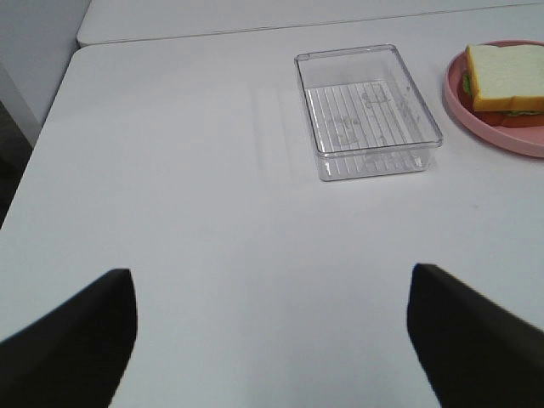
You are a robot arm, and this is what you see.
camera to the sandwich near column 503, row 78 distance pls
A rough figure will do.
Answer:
That's 49 cm.
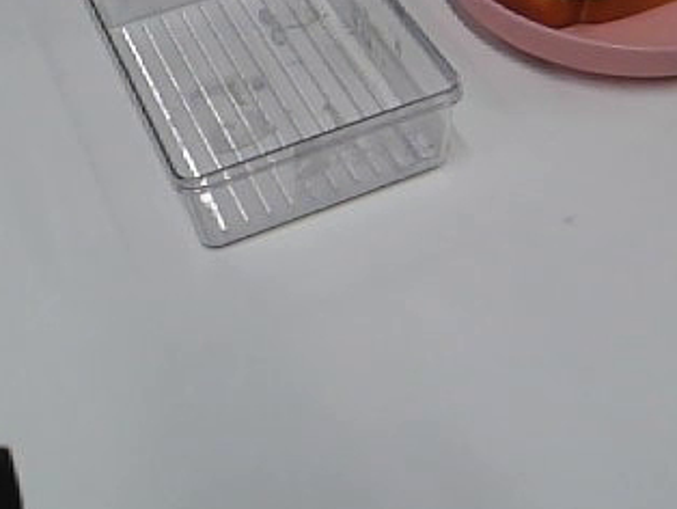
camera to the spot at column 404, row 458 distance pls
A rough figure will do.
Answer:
That's 40 cm.
